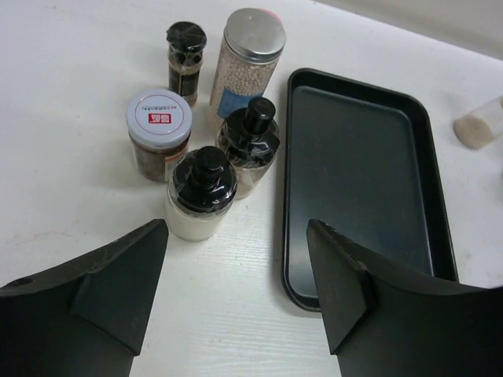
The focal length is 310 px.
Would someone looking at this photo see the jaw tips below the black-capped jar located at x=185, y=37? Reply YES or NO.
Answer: YES
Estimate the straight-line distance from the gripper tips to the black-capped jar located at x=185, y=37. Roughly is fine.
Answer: 250 millimeters
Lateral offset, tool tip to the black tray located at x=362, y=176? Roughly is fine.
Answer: 173 millimeters to the right
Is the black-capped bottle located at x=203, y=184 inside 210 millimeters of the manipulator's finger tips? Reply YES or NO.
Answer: YES
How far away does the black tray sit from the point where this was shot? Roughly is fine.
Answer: 438 millimeters
